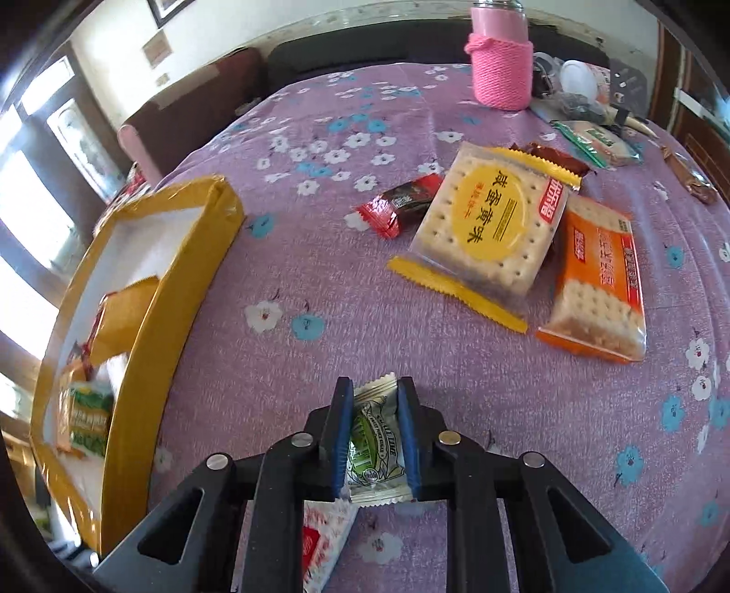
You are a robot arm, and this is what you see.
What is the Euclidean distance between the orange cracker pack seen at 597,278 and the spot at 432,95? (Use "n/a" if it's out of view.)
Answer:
approx. 342 mm
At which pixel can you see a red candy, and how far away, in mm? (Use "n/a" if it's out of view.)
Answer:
401,201, 166 mm
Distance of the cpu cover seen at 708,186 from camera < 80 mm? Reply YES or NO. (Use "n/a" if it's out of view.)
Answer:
n/a
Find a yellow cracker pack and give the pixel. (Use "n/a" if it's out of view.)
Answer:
494,224
